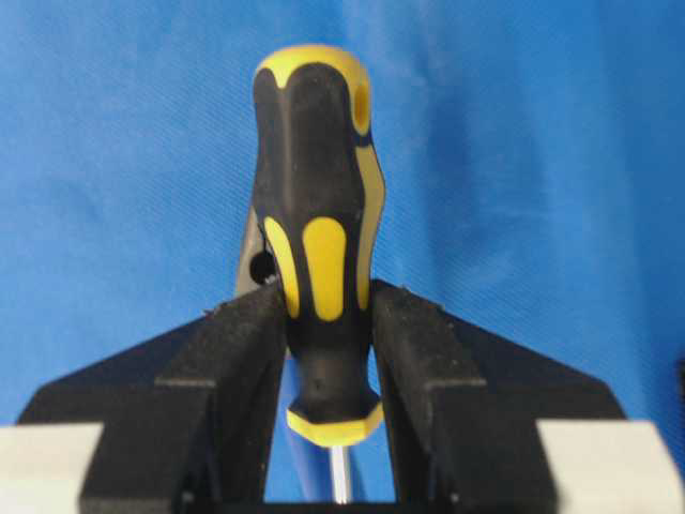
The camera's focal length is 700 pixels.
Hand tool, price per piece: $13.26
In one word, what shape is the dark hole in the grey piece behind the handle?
Round

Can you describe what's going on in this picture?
A black and yellow screwdriver is between the two dark fingers of a gripper, with its handle pointing toward the top of the photo. Behind it is a blue fabric-like surface, and a grey piece with a dark hole is partly hidden by the handle.

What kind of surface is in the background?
It is a blue surface that looks like fabric.

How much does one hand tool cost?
$13.26 per piece

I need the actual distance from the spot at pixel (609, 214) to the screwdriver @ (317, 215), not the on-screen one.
110 millimetres.

